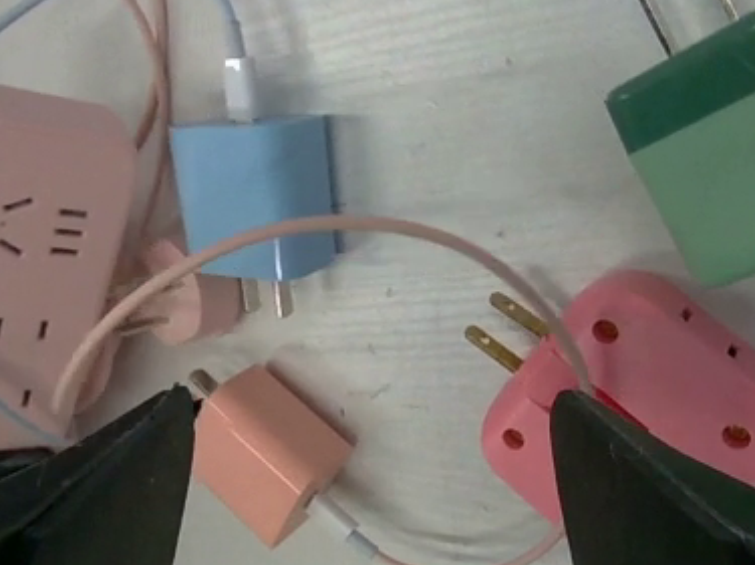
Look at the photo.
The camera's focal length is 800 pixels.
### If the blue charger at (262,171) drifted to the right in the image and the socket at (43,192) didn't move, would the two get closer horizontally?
no

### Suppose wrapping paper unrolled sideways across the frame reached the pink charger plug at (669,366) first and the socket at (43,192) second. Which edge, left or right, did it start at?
right

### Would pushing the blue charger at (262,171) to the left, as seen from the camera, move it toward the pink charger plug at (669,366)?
no

